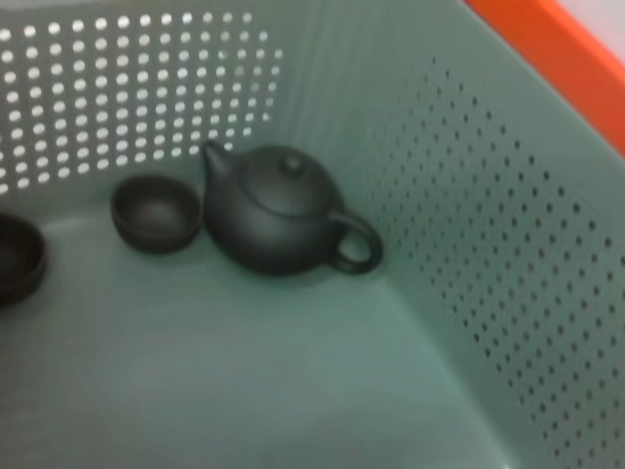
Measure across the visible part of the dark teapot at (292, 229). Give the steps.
True size ≈ 7.3 cm
Opposite edges: (292, 148), (292, 273)
Size in pixels = 273 - 148 = 125 px
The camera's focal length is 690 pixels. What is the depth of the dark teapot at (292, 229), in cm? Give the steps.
Depth = focal length * true size / size in pixels = 690 * 7.3 / 125 = 40.3 cm
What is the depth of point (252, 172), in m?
0.383
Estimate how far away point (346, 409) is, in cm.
36.8
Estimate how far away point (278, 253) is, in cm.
37.6
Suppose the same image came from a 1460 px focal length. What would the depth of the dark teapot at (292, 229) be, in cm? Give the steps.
Depth = focal length * true size / size in pixels = 1460 * 7.3 / 125 = 85.3 cm
